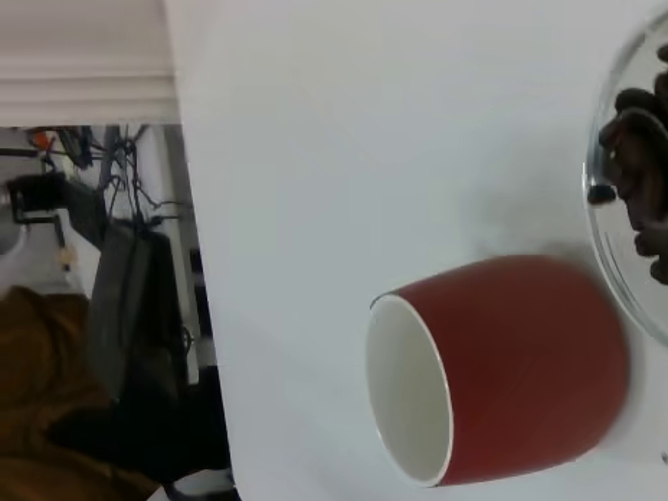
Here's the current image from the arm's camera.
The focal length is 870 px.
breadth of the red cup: 4.4 inches
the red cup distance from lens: 12.9 inches
